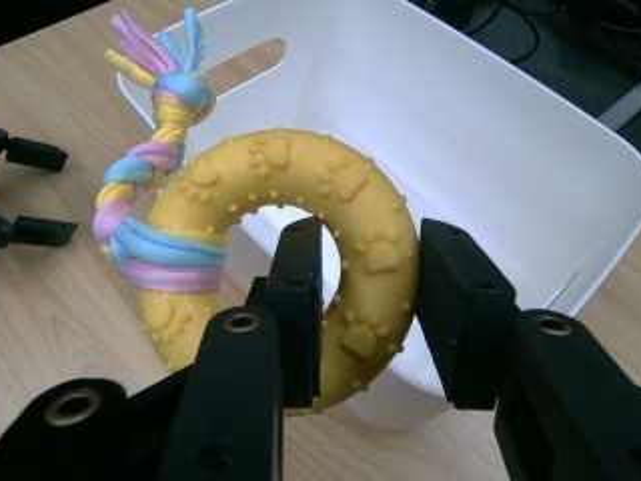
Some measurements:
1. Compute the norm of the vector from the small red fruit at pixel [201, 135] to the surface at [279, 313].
Not in this picture
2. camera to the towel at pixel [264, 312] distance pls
Not found
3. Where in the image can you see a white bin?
[513, 129]
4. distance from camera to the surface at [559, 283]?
278 millimeters
